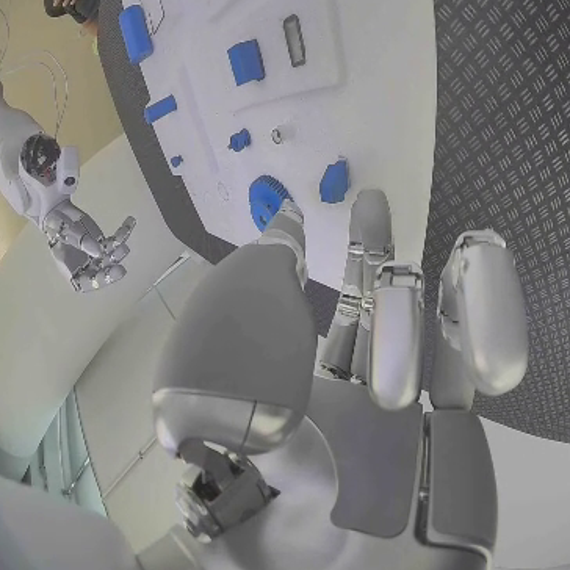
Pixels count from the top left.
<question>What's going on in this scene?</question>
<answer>A silver-grey robot hand is reaching over a pale board that holds several blue pieces. One of its fingers is at a round, toothed blue piece. Another robot hand is visible off to the left.</answer>
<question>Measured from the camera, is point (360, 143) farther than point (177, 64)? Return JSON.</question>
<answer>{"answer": false}</answer>
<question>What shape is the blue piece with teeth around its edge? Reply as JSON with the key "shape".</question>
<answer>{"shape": "round"}</answer>
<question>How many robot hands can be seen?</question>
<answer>There are two robot hands in view.</answer>
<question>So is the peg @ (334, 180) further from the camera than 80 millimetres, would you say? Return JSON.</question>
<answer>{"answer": true}</answer>
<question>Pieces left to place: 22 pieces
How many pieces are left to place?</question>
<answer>22 pieces</answer>
